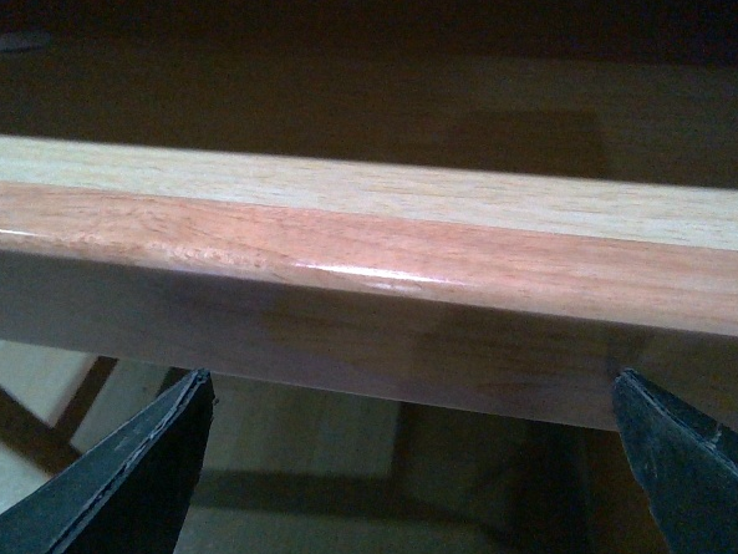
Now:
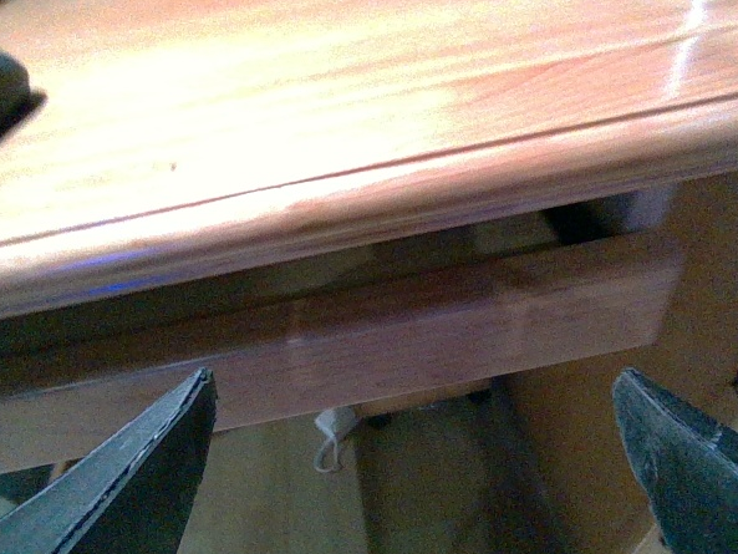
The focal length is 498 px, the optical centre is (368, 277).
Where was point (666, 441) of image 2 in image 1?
on the gripper
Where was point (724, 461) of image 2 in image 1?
on the gripper
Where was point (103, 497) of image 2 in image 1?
on the gripper
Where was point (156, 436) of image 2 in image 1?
on the gripper
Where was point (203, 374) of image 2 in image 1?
on the gripper
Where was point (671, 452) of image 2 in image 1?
on the gripper
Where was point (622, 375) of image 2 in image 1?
on the gripper
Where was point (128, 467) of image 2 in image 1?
on the gripper
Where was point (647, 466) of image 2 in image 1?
on the gripper
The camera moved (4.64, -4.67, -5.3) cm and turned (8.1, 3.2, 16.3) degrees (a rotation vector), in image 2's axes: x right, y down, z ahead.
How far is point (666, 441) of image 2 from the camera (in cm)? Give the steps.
In image 1: it moves with the camera, so can't triangulate
Depth by eye ~ 8.6 cm
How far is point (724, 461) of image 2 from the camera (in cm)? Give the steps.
In image 1: it moves with the camera, so can't triangulate
Depth by eye ~ 7.4 cm
